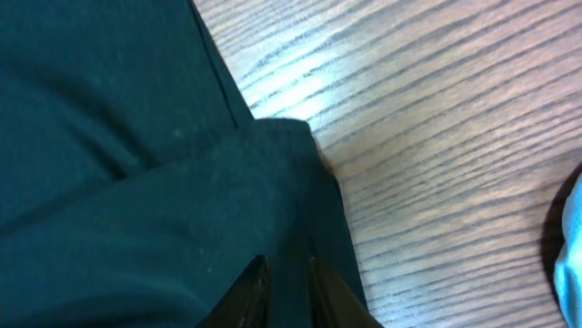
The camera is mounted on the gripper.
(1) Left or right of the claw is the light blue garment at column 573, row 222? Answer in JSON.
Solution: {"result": "right"}
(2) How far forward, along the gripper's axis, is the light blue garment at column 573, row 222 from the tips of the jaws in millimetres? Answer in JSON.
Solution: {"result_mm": 46}
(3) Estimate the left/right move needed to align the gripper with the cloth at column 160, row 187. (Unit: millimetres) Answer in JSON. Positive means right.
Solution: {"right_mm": -80}
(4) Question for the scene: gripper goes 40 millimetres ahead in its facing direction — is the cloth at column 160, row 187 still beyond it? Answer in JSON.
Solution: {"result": true}
